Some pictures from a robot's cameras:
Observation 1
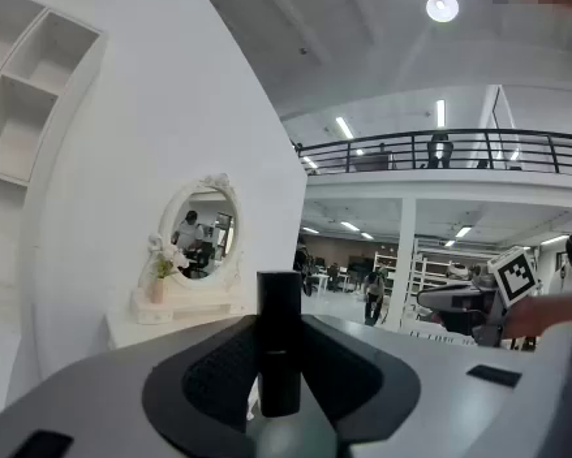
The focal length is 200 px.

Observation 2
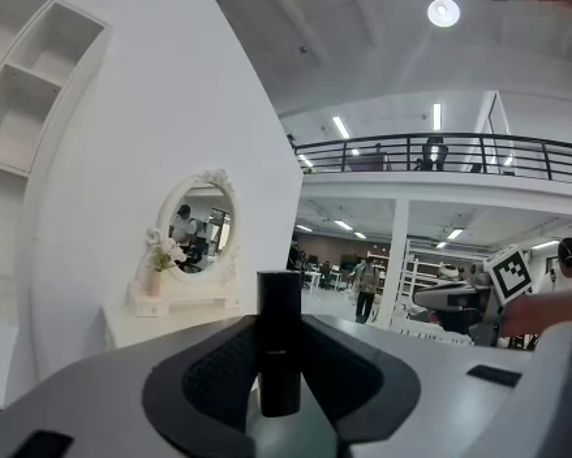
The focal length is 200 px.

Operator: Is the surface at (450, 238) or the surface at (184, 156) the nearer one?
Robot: The surface at (184, 156).
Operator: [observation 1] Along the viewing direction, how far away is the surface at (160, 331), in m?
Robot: 0.74 m.
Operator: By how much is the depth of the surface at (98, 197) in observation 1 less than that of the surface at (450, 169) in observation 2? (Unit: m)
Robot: 2.33 m.
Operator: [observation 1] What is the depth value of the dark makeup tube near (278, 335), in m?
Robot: 0.09 m.
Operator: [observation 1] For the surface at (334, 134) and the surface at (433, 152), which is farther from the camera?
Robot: The surface at (334, 134).
